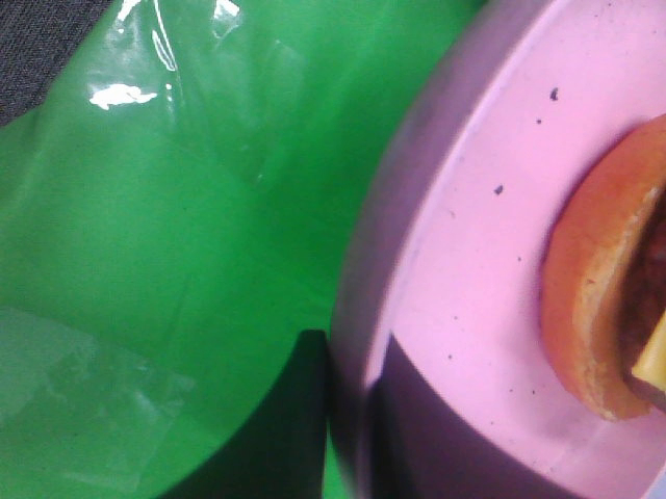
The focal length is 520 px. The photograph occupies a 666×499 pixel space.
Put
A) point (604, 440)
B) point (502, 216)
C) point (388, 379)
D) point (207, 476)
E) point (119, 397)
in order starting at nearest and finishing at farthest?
point (207, 476), point (388, 379), point (502, 216), point (604, 440), point (119, 397)

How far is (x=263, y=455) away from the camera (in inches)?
2.66

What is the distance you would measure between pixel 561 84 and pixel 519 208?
3.2 cm

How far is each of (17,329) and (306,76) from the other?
0.15 m

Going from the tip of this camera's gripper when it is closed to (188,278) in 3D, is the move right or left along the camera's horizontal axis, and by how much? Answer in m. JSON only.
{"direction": "left", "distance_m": 0.063}

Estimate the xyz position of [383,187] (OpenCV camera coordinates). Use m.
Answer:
(0.009, -0.007, 0.090)

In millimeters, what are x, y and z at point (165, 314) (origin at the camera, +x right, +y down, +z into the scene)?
(-72, 36, 225)

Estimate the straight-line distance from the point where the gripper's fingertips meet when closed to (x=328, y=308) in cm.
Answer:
14.9

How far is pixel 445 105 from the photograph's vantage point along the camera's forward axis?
8.3cm

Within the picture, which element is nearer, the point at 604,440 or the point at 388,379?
the point at 388,379

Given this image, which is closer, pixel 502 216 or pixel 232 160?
pixel 502 216

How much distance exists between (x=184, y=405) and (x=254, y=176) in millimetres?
109

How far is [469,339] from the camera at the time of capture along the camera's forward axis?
0.14 meters

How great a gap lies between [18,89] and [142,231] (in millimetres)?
65

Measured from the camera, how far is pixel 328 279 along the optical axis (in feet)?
0.87

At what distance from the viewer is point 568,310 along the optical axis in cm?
14.6

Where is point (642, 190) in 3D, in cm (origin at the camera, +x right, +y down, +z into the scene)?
(8.0, -1.0, 13.7)

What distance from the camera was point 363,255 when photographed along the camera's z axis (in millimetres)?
91

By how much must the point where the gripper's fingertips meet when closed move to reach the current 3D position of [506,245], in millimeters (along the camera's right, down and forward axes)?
(46, -27, 19)

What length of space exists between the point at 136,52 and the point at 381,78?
11.0 centimetres

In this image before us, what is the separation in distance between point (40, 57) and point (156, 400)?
14.4 cm

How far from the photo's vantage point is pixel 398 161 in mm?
89

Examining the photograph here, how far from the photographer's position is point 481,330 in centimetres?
14.2

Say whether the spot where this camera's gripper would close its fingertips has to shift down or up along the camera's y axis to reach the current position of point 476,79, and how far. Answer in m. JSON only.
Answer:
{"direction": "up", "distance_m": 0.055}

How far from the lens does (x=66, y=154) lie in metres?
0.19

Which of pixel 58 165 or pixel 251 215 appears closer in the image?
pixel 58 165

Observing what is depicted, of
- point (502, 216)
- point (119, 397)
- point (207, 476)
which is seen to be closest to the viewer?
point (207, 476)
